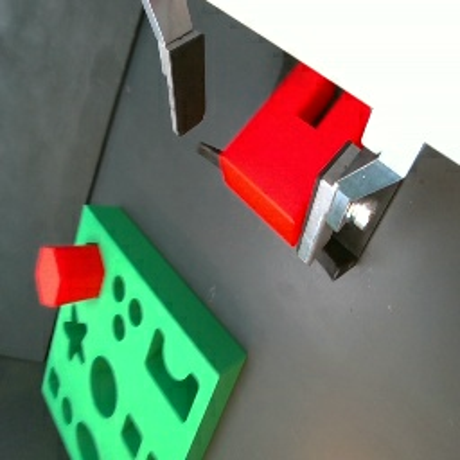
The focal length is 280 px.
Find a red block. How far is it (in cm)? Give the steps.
Position in the image: (63, 274)
Edge pixels: (36, 277), (102, 274)
Apparent span = √((102 - 36)² + (277 - 274)²) = 66 px
Real span ≈ 6.7 cm
Distance = focal length × real span / apparent span = 280 × 6.7 / 66 = 28.4 cm
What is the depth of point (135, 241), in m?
0.333
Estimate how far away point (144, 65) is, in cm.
35.4
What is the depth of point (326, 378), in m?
0.235
